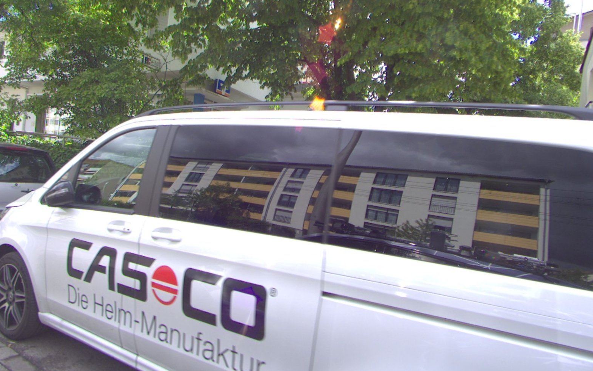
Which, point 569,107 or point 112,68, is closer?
point 569,107

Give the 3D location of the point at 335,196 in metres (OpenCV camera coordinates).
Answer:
(0.18, 0.05, 1.74)

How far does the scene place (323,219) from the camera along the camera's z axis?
175cm

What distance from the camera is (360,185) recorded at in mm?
1675

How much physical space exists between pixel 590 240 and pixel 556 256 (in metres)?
0.11

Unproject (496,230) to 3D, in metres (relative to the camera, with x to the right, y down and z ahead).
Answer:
(0.75, 0.16, 1.44)

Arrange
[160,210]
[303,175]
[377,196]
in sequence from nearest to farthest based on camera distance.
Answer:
[377,196] < [303,175] < [160,210]

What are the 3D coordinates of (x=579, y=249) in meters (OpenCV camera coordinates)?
(0.94, 0.20, 1.28)

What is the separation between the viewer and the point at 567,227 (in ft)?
4.31

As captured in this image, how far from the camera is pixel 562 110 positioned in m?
1.46

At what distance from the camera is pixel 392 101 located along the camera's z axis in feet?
5.77

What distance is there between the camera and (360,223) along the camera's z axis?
165cm

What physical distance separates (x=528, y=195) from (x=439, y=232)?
340mm

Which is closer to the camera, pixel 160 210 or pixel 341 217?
pixel 341 217

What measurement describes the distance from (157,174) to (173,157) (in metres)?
0.17

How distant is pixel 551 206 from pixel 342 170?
78 centimetres

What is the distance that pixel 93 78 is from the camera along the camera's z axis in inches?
277

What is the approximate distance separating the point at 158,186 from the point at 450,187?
5.42 feet

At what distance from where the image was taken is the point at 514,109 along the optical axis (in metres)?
1.54

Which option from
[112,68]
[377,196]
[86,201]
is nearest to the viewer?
[377,196]

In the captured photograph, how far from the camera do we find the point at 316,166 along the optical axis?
1.80 meters

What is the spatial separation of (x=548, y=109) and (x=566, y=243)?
50 cm

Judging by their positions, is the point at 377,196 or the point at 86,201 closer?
the point at 377,196
